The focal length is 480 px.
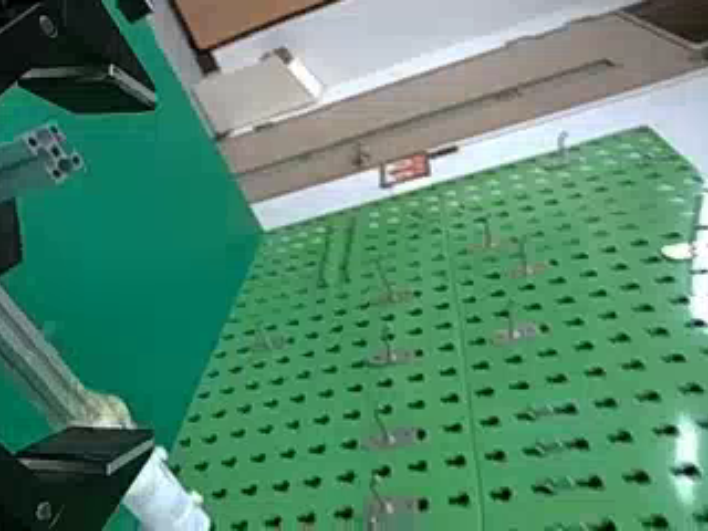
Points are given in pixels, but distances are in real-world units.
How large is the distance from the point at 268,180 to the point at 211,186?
32.11 inches

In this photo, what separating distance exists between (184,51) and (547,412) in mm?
3035

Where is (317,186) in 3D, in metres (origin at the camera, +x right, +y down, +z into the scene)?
(-0.127, -0.280, 1.716)

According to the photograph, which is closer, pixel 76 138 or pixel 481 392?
pixel 481 392

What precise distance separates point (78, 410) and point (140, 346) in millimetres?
513

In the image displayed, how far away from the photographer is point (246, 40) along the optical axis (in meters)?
2.970

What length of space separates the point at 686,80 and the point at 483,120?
606 millimetres

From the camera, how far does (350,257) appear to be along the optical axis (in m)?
1.078

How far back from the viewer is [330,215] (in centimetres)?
128.0

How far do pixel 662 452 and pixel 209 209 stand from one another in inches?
37.57

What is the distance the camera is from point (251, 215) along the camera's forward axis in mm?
1285

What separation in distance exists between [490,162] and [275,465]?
1058 millimetres

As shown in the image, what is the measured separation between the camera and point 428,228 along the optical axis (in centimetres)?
106.2

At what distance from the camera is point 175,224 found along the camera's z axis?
38.21 inches

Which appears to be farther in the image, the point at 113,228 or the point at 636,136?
the point at 636,136

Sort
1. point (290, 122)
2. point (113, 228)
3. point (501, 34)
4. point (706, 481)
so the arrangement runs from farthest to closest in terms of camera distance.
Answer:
1. point (501, 34)
2. point (290, 122)
3. point (113, 228)
4. point (706, 481)

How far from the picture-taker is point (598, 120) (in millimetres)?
1337

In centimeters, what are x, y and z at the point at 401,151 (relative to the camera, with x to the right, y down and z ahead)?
(17.0, -40.2, 168.5)

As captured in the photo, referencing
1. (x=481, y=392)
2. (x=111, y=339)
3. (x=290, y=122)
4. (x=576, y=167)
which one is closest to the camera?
(x=481, y=392)

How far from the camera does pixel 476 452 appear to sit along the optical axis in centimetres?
60.0

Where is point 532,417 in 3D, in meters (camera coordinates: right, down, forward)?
(0.238, 0.202, 0.622)

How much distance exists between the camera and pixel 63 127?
2.508 feet

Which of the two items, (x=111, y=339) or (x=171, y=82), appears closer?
(x=111, y=339)
